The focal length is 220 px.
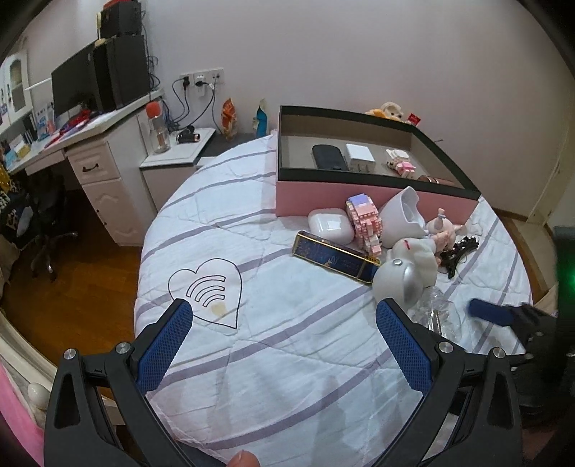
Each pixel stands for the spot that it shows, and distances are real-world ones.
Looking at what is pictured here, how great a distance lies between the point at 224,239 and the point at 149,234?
93mm

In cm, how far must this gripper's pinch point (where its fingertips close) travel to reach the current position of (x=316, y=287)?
5.9

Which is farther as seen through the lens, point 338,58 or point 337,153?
point 338,58

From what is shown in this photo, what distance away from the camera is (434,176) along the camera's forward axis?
0.32 m

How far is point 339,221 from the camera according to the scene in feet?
0.70

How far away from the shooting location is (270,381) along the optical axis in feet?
0.42

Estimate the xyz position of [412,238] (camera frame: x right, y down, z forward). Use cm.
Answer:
(11.5, 0.2, 17.2)

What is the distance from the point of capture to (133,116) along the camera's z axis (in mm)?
726

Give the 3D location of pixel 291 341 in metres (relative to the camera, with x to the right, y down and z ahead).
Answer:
(0.007, 0.077, 0.149)

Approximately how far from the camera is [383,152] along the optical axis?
0.36 m

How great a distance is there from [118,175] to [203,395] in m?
0.95

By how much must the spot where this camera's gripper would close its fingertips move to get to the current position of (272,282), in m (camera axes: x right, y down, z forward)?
(-0.008, 0.004, 0.053)

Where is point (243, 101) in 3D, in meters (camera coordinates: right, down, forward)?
(-0.207, -0.718, 1.007)

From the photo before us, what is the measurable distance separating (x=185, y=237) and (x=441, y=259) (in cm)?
27.9

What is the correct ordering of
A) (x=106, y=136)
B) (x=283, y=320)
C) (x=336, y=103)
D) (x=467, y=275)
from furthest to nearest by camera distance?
(x=336, y=103), (x=106, y=136), (x=467, y=275), (x=283, y=320)

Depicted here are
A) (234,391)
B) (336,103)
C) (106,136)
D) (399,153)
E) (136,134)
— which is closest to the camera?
(234,391)

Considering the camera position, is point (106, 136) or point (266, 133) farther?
point (266, 133)

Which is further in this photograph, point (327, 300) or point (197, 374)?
point (327, 300)

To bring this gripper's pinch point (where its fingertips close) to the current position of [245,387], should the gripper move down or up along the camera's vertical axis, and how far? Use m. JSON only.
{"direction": "down", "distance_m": 0.068}

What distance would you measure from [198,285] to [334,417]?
149mm

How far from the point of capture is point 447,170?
0.28 m

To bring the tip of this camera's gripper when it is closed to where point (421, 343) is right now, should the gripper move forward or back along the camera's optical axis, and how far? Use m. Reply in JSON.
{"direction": "back", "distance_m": 0.064}

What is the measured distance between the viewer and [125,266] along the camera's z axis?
1.00 m

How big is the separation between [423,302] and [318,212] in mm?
136

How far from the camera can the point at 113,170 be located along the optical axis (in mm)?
694

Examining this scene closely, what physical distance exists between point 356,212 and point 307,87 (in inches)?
41.93

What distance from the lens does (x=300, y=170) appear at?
204 mm
